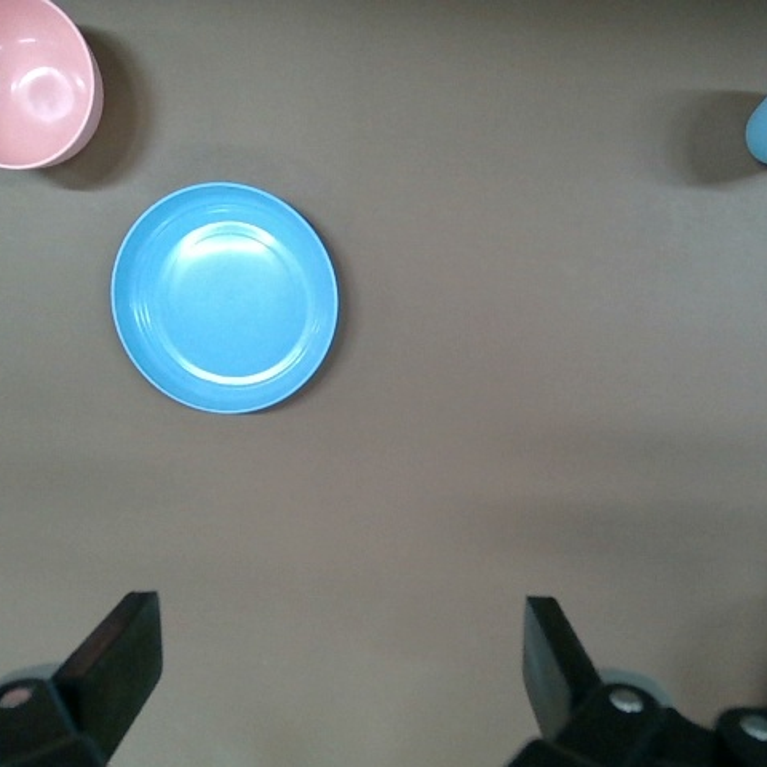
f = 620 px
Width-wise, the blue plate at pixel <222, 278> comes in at 198 mm.
